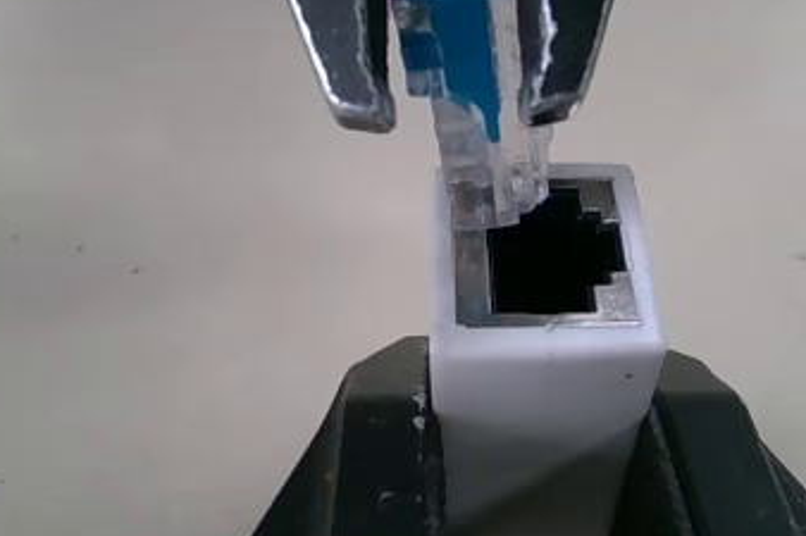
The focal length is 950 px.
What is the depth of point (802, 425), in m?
0.102
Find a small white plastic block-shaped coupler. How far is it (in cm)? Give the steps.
Pixel: (549, 348)
Edge pixels: (430, 362), (661, 362)
Apparent span = 661 − 430 = 231 px
Actual span ≈ 1.8 cm
Depth = focal length × actual span ÷ apparent span = 950 × 1.8 ÷ 231 = 7.4 cm
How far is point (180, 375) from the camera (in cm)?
10.7
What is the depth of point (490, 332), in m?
0.073
